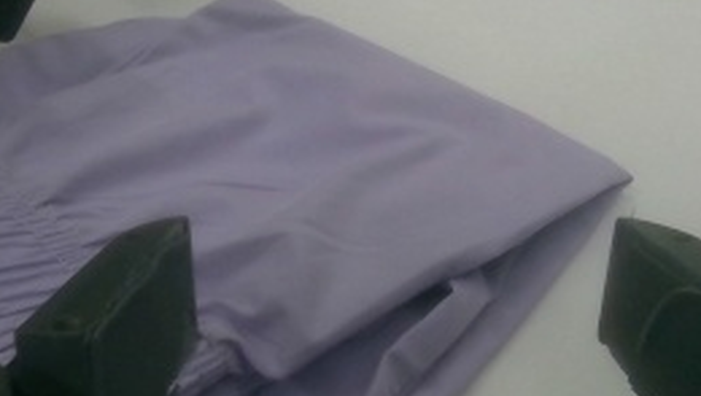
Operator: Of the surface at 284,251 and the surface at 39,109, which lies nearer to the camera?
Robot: The surface at 284,251.
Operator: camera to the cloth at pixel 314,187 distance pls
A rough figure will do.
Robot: Approximately 198 millimetres.
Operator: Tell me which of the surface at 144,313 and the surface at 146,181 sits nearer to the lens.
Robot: The surface at 144,313.
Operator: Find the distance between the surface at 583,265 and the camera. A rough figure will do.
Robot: Approximately 192 millimetres.
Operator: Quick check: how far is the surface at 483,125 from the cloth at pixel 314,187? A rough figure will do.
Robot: Approximately 75 millimetres.
